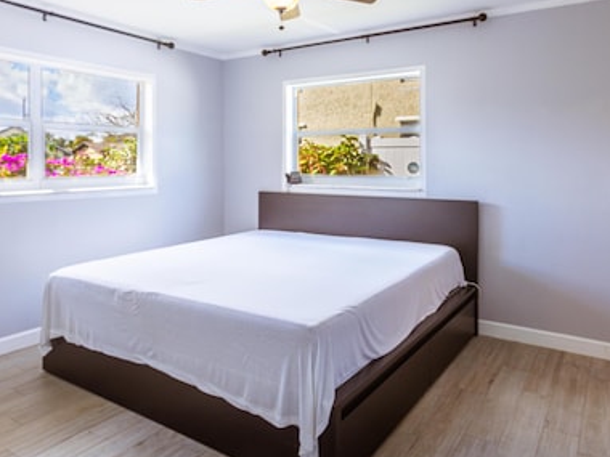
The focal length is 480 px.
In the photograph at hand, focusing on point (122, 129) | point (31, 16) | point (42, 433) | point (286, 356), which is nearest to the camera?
point (286, 356)

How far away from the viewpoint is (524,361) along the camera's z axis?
3317 mm

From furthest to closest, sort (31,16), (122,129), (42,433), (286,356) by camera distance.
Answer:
(122,129) → (31,16) → (42,433) → (286,356)

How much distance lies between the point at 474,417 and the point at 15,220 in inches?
128

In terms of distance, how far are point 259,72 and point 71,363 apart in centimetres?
316

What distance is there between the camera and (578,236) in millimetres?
3355

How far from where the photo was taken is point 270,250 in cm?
357

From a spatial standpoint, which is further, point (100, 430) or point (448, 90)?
point (448, 90)

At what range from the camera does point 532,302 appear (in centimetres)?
358

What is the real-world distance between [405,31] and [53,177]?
3060 mm

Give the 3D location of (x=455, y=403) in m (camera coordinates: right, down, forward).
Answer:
(0.84, 0.97, 2.75)

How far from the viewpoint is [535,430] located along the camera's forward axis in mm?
2478

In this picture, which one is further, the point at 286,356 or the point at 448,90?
the point at 448,90

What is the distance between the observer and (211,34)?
13.7 feet

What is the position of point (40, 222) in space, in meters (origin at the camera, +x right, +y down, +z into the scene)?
(-1.97, -0.06, 3.57)

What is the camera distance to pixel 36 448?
234 centimetres

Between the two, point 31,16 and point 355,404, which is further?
point 31,16

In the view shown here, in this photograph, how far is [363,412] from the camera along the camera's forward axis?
2.12 m

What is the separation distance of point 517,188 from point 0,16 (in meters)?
3.86

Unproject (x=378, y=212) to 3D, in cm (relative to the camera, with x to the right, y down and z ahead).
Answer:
(63, -15, 407)

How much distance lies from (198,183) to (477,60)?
9.38ft

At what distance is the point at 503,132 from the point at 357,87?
1.40 metres

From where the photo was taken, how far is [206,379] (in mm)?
2214
